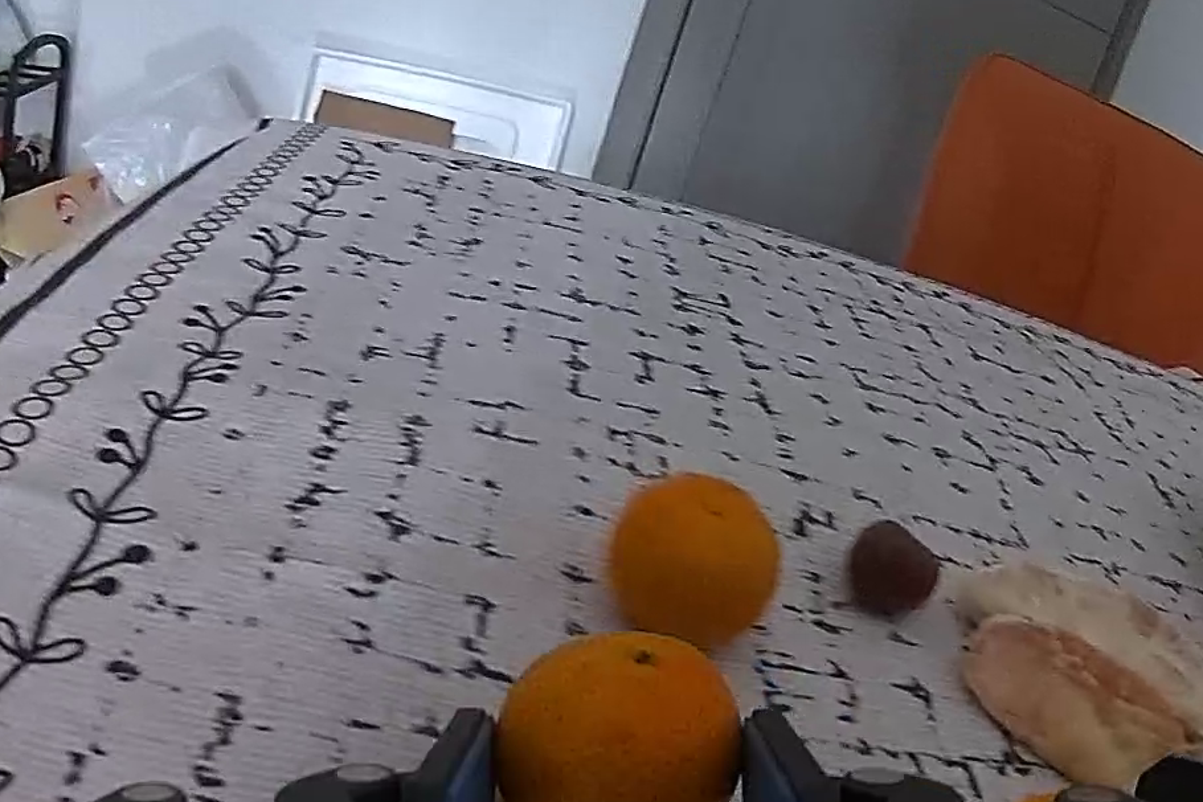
Moving sideways at a steady speed, the rack at column 35, row 77 would exit the picture quickest by heading which way, right or left? Left
To reach the orange at column 620, row 752 starting at the dark red fruit at column 891, row 569, which would be the wrong way to move in the image, left or right? Right
Making a collage where they overlap and the real depth order is kept, which of the orange at column 620, row 752 or the dark red fruit at column 891, row 569 goes in front? The orange
If the arm on the image's left takes whichever of the two is further left, which does it take, the dark red fruit at column 891, row 569 or the orange at column 620, row 752? The orange
If the only one of the orange at column 620, row 752 and the dark red fruit at column 891, row 569 left unmoved is the one nearest the lens, is the dark red fruit at column 891, row 569 left unmoved? No
